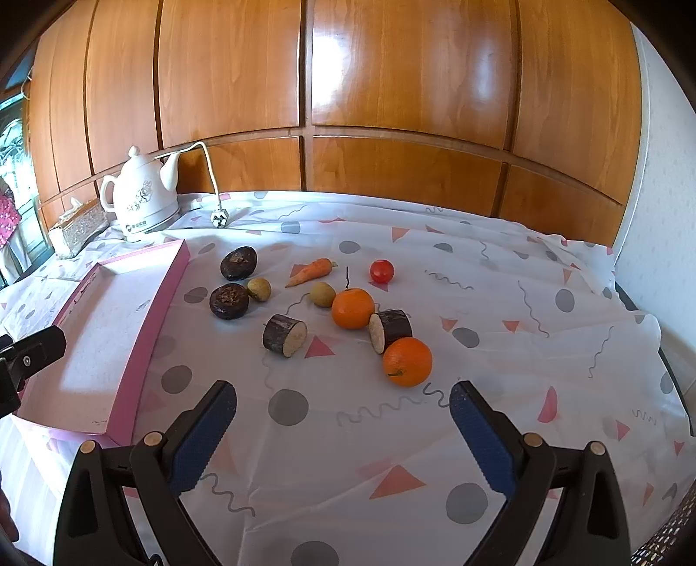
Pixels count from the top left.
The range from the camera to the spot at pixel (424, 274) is 33.6 cm.
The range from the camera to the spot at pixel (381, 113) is 38.3 cm.
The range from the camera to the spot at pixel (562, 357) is 21.7 cm.
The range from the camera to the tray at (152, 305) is 22.0 cm.
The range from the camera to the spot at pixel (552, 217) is 41.9 cm.
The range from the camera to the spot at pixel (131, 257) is 31.7 cm.
